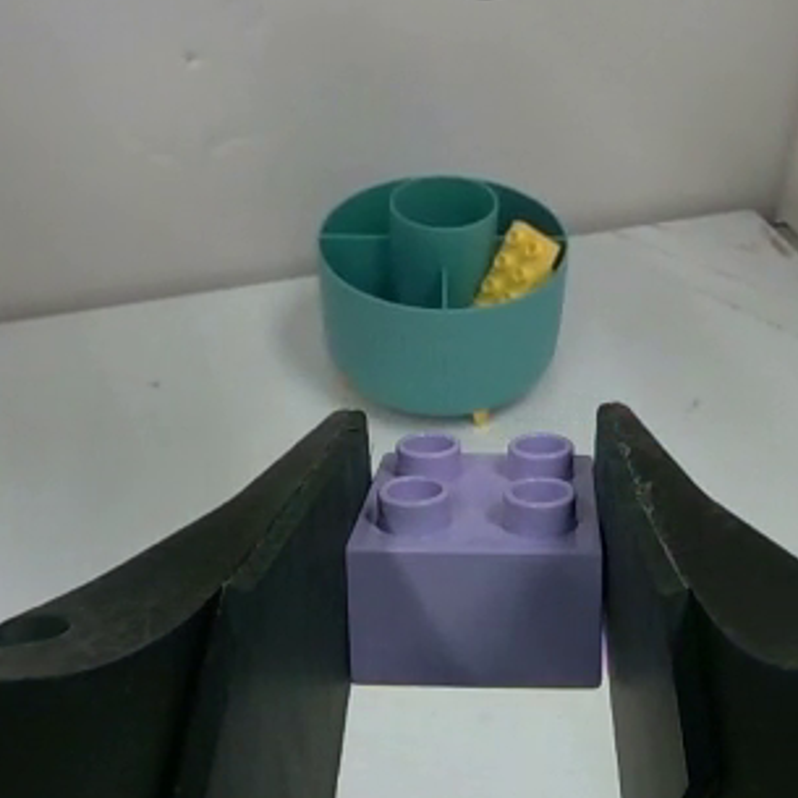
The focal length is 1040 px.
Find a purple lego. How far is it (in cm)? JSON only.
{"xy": [477, 548], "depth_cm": 12.3}
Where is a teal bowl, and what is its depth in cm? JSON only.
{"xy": [443, 359], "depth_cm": 57.3}
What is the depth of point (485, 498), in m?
0.134
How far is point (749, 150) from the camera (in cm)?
83.3
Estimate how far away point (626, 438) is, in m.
0.126
